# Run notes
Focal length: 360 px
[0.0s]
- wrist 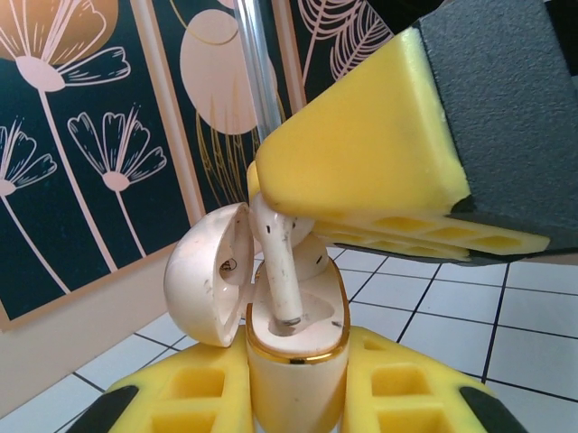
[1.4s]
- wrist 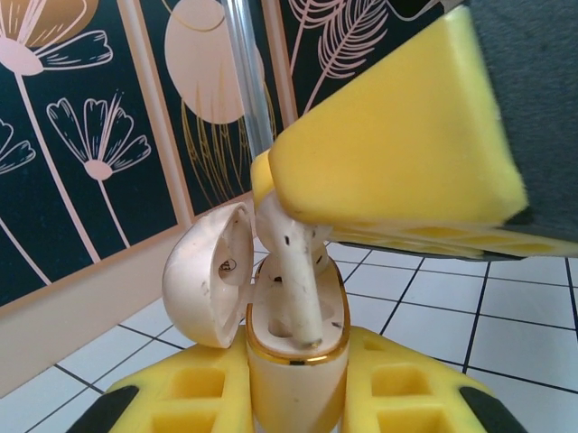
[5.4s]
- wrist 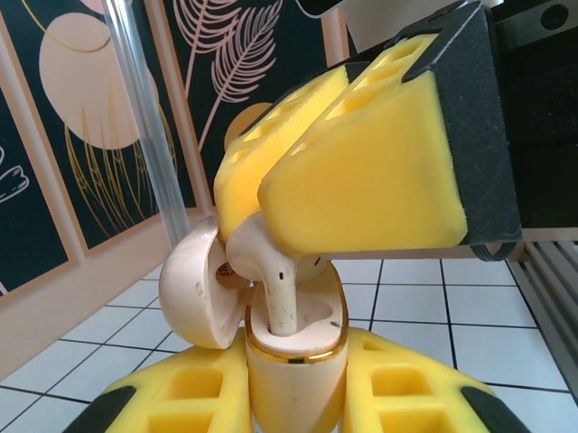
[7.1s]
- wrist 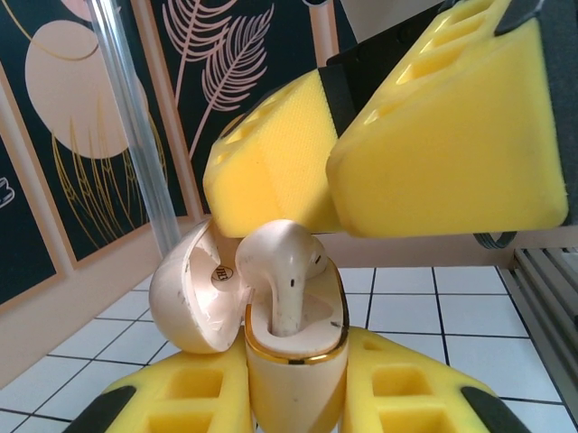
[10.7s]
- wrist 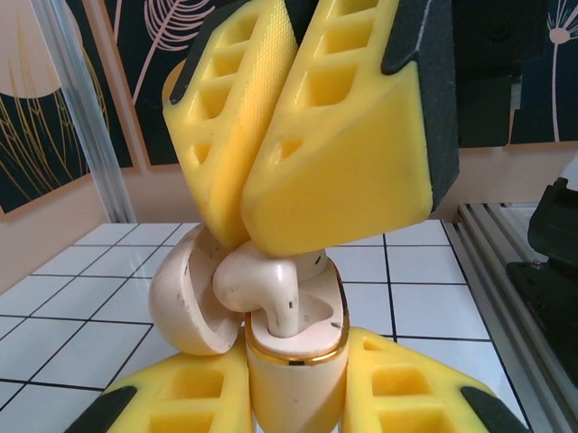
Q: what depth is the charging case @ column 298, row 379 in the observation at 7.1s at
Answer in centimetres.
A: 6.6
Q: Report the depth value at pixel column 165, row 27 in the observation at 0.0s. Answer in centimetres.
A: 63.0
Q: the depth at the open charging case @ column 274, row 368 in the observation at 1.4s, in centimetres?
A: 6.7
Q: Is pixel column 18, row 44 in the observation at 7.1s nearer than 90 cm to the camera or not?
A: yes
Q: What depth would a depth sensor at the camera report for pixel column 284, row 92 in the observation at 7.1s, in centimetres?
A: 11.6
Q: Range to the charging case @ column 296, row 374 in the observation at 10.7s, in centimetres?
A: 6.6
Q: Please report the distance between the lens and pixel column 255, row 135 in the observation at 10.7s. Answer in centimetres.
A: 7.7
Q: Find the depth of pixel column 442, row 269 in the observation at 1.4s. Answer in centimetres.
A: 57.3
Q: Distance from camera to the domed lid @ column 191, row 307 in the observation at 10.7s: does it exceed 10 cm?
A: no
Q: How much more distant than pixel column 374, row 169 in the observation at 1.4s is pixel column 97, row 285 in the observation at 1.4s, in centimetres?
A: 49.6
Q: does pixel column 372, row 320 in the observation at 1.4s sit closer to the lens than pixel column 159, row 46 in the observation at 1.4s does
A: yes
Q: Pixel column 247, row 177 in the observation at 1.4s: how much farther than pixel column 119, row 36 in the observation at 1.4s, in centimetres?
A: 26.7
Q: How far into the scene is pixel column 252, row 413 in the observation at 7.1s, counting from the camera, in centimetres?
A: 7.4
